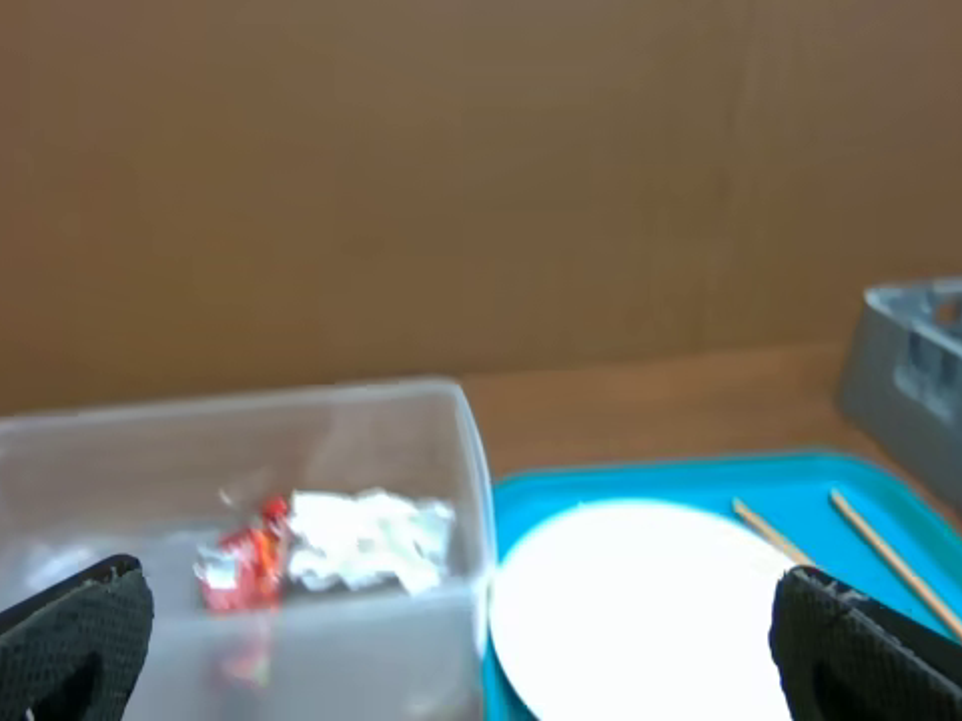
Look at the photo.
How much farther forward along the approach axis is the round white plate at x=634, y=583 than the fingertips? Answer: About 229 mm, forward only.
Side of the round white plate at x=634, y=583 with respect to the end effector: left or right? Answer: From what I can see, right.
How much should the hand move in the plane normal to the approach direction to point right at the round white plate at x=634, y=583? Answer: The gripper should go 104 mm right and 226 mm down.
